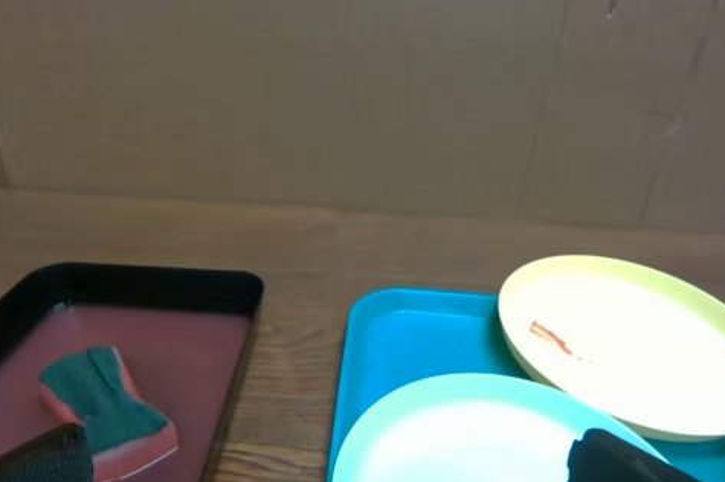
Check: the sponge lies to the left of the end effector? Reply YES or NO.
YES
Relative to my fingertips, how far to the side is the tray located at 425,333? No need to be exact. Answer in a sentence.
The left/right displacement of the tray located at 425,333 relative to the tool tip is 7cm right.
fingertips to the tray located at 425,333, forward component along the approach axis only? No need to be exact. Answer in a sentence.
Along the gripper's pointing direction, the tray located at 425,333 lies ahead of the fingertips by 26cm.
how far in front of the tool tip is the sponge, along the approach
No need to be exact. Answer in a sentence.
The fingertips would come level with the sponge after a forward move of 16cm.
